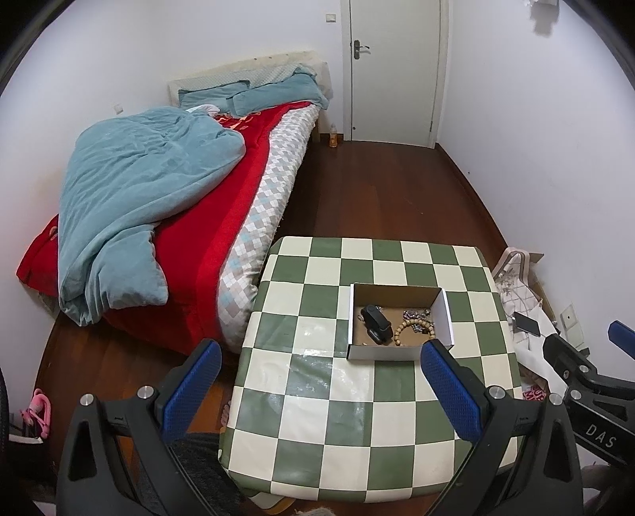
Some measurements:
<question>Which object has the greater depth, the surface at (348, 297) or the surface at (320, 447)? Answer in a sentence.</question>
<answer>Between the surface at (348, 297) and the surface at (320, 447), the object deeper in the scene is the surface at (348, 297).</answer>
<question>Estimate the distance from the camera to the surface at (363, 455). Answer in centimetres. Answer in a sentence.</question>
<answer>By my estimate, the surface at (363, 455) is 30.6 cm from the camera.</answer>
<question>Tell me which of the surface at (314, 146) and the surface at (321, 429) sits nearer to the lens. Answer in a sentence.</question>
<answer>The nearer to the camera, of the surface at (314, 146) and the surface at (321, 429), is the surface at (321, 429).</answer>
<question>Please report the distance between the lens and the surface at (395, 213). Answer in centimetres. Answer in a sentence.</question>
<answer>In camera coordinates, the surface at (395, 213) has a depth of 140.8 cm.</answer>
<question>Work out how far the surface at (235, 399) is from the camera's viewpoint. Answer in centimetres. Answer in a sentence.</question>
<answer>From where the picture was taken, the surface at (235, 399) is about 37.3 cm away.</answer>
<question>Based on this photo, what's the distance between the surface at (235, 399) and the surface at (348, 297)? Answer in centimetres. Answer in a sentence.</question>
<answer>The surface at (235, 399) and the surface at (348, 297) are 30.5 cm apart.</answer>
